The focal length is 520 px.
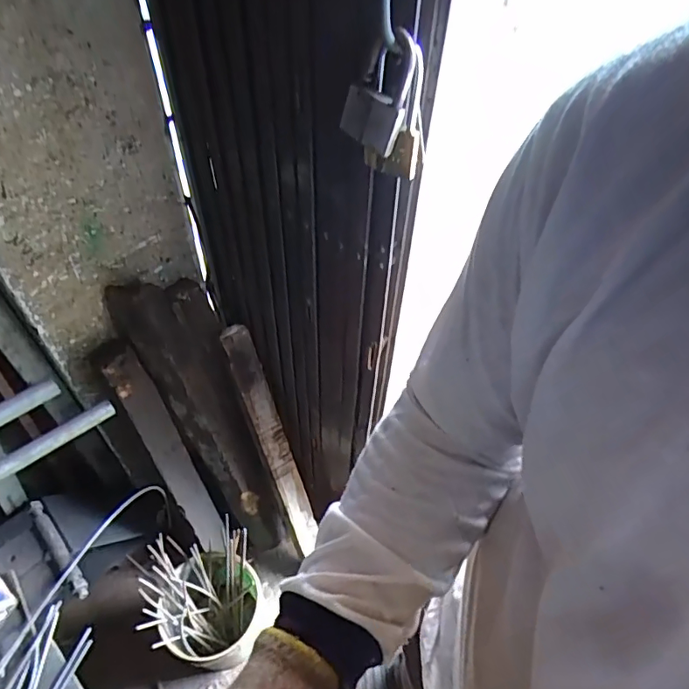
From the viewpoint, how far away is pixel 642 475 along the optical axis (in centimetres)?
18.9

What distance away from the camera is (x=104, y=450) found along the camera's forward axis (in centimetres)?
107.5

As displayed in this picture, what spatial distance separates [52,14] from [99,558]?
0.966 meters

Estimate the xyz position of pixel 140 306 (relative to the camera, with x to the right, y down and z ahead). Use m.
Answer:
(-0.340, -0.063, 0.860)

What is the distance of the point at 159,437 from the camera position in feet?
3.123

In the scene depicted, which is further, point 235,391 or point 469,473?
point 235,391

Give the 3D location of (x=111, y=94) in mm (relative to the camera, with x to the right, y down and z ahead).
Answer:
(-290, -310, 641)

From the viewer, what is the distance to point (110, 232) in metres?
0.783

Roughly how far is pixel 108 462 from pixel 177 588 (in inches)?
11.70

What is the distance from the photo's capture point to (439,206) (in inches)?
23.99

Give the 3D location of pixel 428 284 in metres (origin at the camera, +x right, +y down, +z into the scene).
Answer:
(0.112, -0.079, 0.683)

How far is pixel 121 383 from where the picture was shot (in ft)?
2.862

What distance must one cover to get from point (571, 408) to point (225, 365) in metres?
0.854

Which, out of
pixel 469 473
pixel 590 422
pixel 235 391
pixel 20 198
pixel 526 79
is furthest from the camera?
pixel 235 391

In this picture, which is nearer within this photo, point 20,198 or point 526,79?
point 526,79

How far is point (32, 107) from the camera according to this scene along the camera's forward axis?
60.4 cm

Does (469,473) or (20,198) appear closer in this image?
(469,473)

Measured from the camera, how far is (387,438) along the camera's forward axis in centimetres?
36.5

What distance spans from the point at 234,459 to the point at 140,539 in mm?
293

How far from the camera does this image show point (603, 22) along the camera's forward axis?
57.2 cm

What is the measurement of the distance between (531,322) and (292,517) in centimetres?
98.6

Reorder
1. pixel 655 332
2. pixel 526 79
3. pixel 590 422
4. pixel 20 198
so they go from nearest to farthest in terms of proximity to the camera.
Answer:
pixel 655 332 → pixel 590 422 → pixel 526 79 → pixel 20 198

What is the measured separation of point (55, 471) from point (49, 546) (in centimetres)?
22.2
